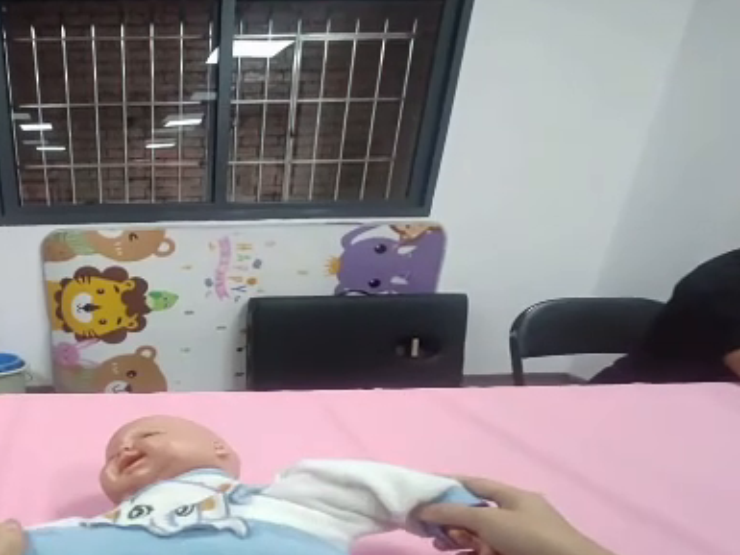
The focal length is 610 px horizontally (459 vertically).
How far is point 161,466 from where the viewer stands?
0.430m

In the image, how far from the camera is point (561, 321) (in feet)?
5.538

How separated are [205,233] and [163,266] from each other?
228 millimetres

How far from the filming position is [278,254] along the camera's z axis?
8.248ft

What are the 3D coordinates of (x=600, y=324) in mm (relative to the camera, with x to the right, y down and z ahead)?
(462, 153, 1618)

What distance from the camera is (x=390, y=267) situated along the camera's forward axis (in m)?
2.750

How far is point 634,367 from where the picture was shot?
63.53 inches

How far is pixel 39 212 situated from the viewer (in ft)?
7.134

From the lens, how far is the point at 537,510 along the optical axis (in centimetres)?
41.9

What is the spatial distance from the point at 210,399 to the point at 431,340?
6.697ft

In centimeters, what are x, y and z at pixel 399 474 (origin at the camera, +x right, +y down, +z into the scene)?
(2.6, 18.2, 44.8)

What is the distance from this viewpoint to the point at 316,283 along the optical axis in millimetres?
2574

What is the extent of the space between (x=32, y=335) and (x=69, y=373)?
0.255 metres

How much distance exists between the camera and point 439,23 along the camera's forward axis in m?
2.597

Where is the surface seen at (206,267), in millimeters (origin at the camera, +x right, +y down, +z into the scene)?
(-580, -71, 2341)
